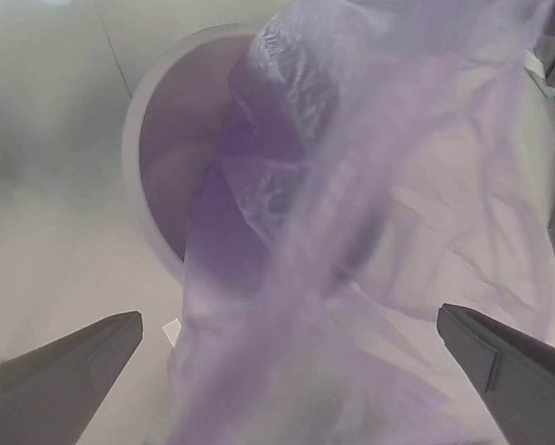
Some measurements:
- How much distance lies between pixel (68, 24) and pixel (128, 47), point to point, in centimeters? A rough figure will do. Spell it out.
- ten centimetres
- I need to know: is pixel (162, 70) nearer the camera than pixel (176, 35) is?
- yes
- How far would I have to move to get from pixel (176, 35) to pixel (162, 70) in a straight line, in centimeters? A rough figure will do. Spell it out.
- thirty-one centimetres
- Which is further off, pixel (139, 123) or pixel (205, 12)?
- pixel (205, 12)
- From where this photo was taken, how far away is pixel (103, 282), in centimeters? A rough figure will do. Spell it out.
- thirty-six centimetres
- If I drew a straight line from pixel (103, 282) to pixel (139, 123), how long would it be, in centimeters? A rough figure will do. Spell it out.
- twenty-six centimetres
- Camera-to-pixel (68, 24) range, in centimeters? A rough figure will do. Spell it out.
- thirty-four centimetres
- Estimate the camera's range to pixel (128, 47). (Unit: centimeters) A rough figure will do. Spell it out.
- thirty-eight centimetres
